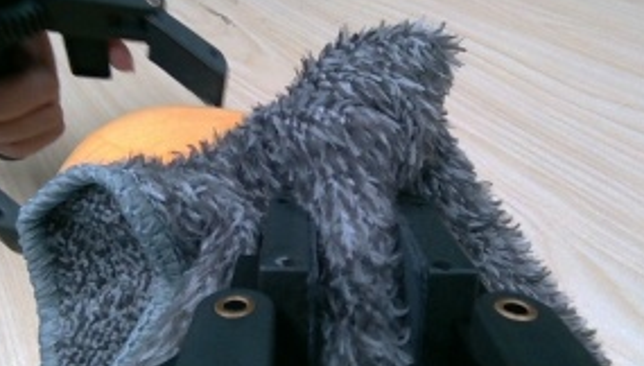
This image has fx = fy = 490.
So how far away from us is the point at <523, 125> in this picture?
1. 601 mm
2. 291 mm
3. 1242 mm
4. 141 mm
2. 291 mm
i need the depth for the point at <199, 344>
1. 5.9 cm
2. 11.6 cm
1. 5.9 cm
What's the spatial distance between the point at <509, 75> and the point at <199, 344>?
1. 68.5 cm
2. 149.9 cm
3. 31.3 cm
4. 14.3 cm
3. 31.3 cm
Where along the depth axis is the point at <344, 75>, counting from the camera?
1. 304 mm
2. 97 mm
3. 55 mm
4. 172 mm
2. 97 mm
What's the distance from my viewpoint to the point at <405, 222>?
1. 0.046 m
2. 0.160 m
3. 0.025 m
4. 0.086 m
4. 0.086 m
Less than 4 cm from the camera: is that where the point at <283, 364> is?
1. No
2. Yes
1. No
